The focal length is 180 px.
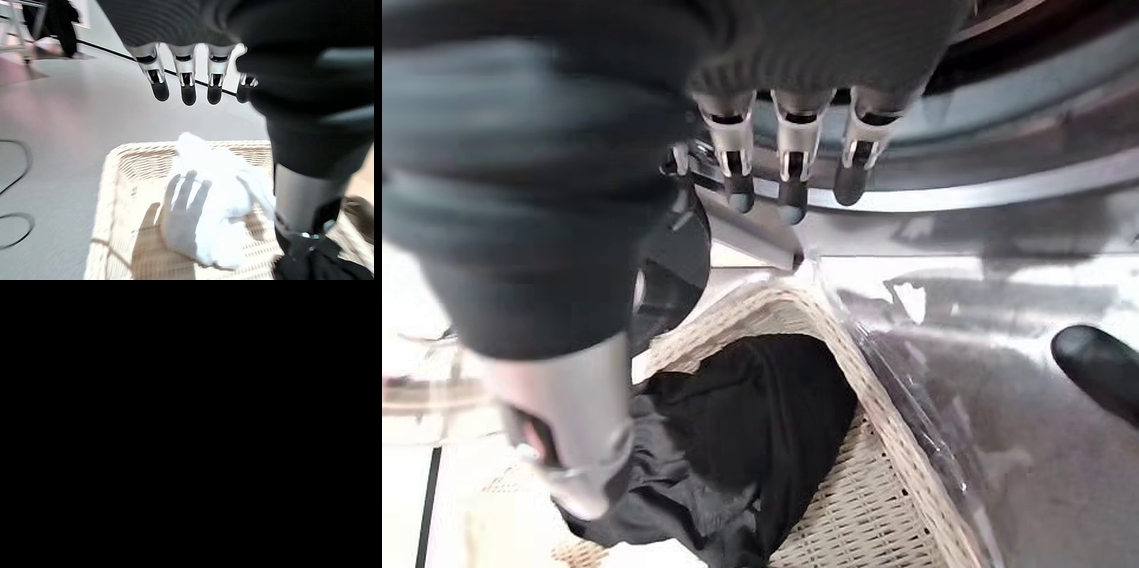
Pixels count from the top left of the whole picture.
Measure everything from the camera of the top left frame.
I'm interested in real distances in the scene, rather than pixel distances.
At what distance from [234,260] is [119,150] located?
23.7cm

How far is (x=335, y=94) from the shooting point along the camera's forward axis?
0.05m

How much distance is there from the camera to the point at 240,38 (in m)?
0.06

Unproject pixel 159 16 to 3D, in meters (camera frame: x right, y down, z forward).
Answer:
(-0.011, -0.047, 0.065)

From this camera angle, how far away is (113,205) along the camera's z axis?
0.754 feet

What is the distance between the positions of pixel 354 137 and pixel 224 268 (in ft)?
0.82

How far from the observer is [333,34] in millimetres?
43

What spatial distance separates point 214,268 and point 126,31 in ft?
0.90

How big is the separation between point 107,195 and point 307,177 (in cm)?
22.6

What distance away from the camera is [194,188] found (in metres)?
0.28

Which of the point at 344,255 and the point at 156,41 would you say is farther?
the point at 344,255

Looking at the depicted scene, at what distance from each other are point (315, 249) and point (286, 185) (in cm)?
24.3

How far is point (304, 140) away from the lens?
2.50 inches

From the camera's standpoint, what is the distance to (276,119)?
0.212ft

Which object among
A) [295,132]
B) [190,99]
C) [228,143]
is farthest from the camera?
[228,143]

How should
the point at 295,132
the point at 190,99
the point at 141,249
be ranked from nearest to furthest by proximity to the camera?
the point at 295,132, the point at 190,99, the point at 141,249

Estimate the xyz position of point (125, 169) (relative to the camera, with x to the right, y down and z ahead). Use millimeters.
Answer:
(-107, 32, 302)

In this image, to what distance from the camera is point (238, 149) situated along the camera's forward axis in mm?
348

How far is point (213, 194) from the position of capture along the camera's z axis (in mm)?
279

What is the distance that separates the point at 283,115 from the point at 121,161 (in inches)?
10.75

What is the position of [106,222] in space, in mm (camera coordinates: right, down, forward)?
(-95, 83, 207)

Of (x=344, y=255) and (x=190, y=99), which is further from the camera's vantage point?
(x=344, y=255)
